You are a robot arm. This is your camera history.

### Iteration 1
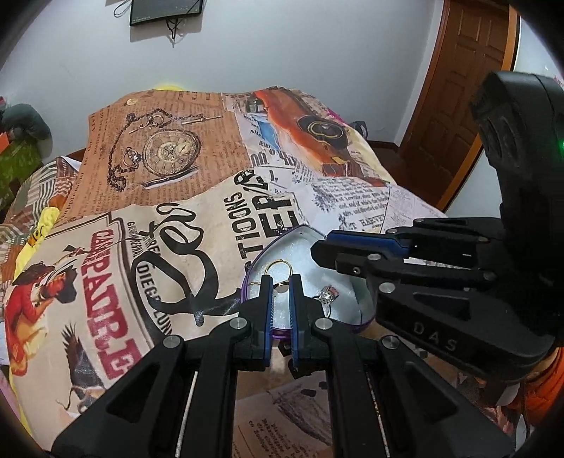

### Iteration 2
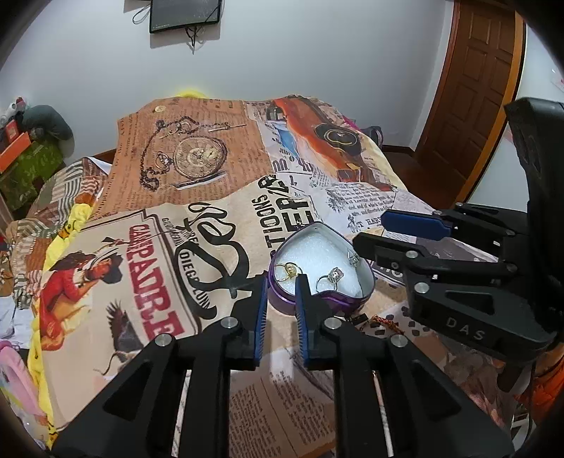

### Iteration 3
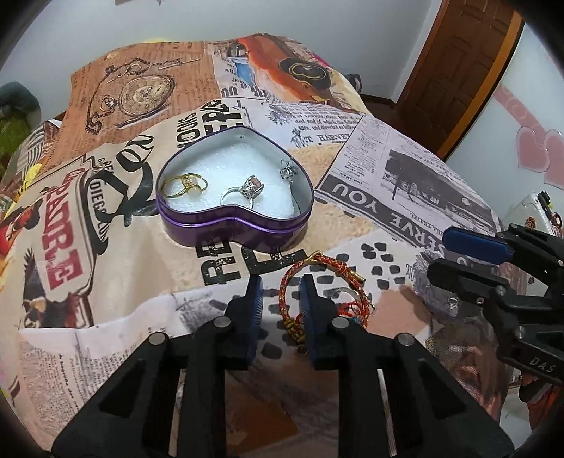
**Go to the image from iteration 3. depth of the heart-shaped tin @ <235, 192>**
The depth of the heart-shaped tin @ <235, 192> is 13.1 cm.

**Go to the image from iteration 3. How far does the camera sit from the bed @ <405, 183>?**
The depth of the bed @ <405, 183> is 20.5 cm.

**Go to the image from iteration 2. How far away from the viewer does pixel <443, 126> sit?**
The camera depth at pixel <443, 126> is 141.1 cm.

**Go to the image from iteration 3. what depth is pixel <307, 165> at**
The range from the camera to pixel <307, 165> is 19.6 cm.

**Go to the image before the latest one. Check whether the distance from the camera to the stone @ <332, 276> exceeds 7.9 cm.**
Yep

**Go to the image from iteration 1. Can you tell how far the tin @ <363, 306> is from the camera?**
The depth of the tin @ <363, 306> is 14.8 cm.

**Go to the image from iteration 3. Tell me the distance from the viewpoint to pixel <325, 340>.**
The distance from the camera to pixel <325, 340> is 7.1 cm.

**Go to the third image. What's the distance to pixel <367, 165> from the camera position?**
Pixel <367, 165> is at a depth of 21.3 cm.

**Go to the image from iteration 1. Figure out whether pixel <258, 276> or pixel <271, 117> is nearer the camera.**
For pixel <271, 117> versus pixel <258, 276>, closer to the camera is pixel <258, 276>.

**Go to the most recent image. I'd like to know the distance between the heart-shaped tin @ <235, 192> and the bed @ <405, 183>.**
Straight-line distance, the heart-shaped tin @ <235, 192> to the bed @ <405, 183>: 18.1 cm.

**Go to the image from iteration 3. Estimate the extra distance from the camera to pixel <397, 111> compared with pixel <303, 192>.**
The front-to-back separation from pixel <303, 192> back to pixel <397, 111> is 156.5 cm.

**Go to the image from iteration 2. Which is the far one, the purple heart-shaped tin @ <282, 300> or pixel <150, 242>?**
Of the purple heart-shaped tin @ <282, 300> and pixel <150, 242>, the camera is farther from pixel <150, 242>.

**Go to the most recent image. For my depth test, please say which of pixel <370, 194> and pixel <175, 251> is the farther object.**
Depth comparison of pixel <370, 194> and pixel <175, 251>: the farther is pixel <370, 194>.

